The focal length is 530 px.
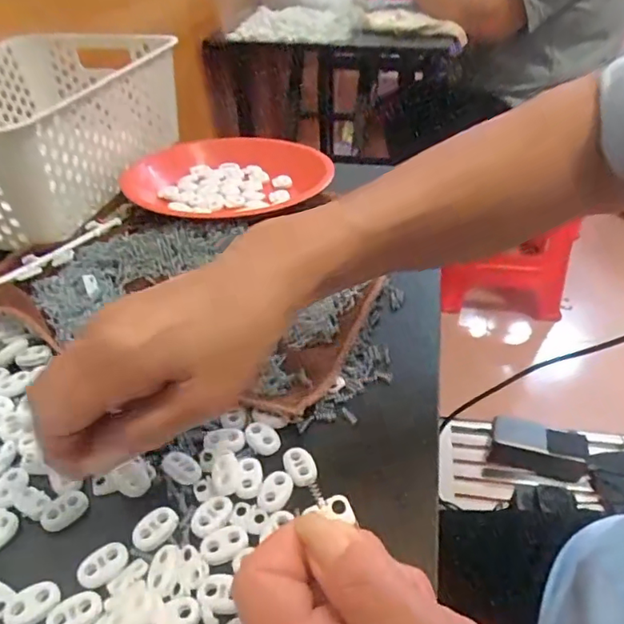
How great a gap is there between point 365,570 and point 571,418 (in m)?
0.797

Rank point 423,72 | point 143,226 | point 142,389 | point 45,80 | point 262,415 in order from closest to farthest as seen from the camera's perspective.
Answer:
1. point 142,389
2. point 262,415
3. point 143,226
4. point 45,80
5. point 423,72

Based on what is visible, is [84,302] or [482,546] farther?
[482,546]

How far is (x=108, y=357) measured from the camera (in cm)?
21.1

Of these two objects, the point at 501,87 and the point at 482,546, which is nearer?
the point at 482,546

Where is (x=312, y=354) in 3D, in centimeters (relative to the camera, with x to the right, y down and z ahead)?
(0.0, 2.7, 34.9)

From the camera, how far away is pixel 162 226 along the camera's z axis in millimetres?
466

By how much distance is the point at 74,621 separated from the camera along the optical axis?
22.4 cm

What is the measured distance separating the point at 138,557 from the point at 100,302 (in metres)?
0.208

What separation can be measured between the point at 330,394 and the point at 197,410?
10.7 centimetres

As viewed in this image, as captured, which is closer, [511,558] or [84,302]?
[84,302]

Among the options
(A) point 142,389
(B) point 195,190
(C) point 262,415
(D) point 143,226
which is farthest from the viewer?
(B) point 195,190

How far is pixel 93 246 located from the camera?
455 mm

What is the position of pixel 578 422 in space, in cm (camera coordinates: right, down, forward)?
(42.5, 17.7, 85.0)

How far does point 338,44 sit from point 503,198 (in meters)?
1.012

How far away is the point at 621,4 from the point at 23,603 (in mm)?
1444

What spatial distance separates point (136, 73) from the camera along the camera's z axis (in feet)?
1.936

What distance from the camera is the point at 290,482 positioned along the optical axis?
27.6 centimetres

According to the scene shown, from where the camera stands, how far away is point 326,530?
0.604 feet

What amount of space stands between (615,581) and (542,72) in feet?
3.888

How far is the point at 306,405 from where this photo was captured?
0.309 metres

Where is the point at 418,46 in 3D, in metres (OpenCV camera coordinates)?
(0.222, -0.556, 1.119)

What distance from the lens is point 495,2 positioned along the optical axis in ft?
3.745
